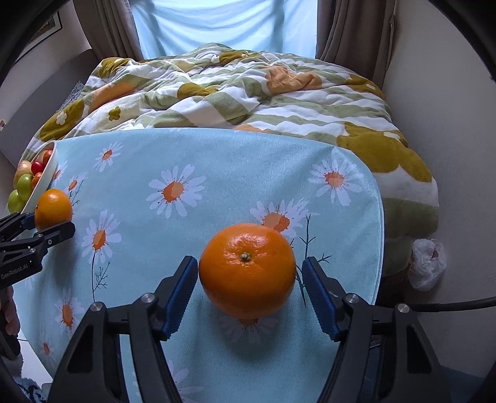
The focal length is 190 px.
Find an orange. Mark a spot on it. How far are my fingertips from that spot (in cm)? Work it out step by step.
Where the fingertips would meet: pixel (249, 264), depth ~ 12.9 cm
Orange: pixel (247, 266), depth ~ 9.1 cm
Ahead = object depth - fingertip depth = 9.1 - 12.9 = -3.8 cm
Right of the fingertips ~ -0.2 cm
Down from the fingertips ~ -1.0 cm
Straight-line distance = sqrt(ahead**2 + right**2 + down**2) = sqrt((-3.8)**2 + (-0.2)**2 + (-1.0)**2) = 3.9 cm
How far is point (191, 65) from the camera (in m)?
0.694
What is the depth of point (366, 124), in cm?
40.8
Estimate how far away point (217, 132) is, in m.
0.204
